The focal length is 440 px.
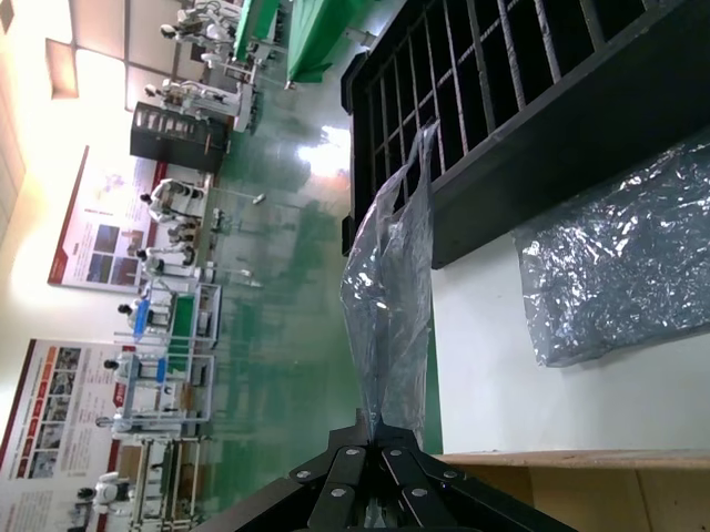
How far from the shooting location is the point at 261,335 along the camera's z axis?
181.59 inches

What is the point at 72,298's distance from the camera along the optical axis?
6819mm

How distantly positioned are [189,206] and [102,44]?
4.102 m

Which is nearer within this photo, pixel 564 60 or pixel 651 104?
pixel 651 104

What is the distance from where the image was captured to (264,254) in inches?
196.46

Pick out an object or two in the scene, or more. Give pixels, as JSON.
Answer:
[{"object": "bag", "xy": [388, 289]}]

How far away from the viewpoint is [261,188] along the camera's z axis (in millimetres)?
5637

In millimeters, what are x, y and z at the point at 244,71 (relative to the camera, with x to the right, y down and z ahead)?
(-1467, -2630, 5909)

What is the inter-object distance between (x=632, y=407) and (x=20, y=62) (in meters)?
8.260

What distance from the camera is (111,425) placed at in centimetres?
640.3

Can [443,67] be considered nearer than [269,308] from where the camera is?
Yes

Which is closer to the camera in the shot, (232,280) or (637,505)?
(637,505)

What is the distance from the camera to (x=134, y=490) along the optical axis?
5.727 meters

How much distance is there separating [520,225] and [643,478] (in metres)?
0.277

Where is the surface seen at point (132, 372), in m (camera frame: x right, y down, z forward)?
(-3.083, 1.531, 6.072)

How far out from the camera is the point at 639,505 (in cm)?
36.7

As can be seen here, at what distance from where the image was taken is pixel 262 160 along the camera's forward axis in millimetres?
5814

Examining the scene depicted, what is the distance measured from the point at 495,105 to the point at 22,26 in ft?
26.380
